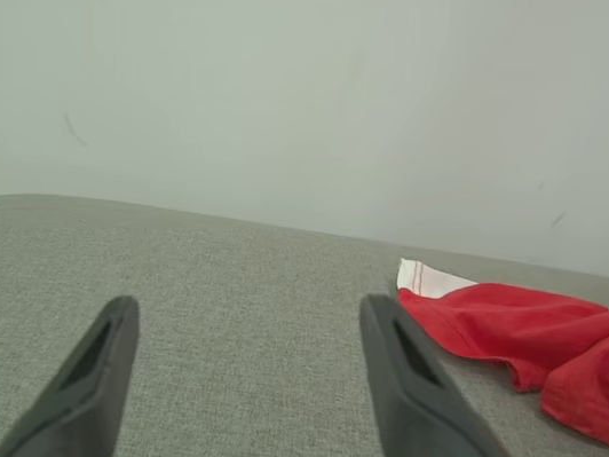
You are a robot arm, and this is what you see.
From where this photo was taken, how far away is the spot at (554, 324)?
31.8 centimeters

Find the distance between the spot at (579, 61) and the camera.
60.0 centimeters

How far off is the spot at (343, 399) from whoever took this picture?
27.5 centimeters

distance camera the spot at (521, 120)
62.0 centimeters

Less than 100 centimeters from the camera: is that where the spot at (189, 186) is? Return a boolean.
true

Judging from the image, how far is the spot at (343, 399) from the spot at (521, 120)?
44.7 centimeters

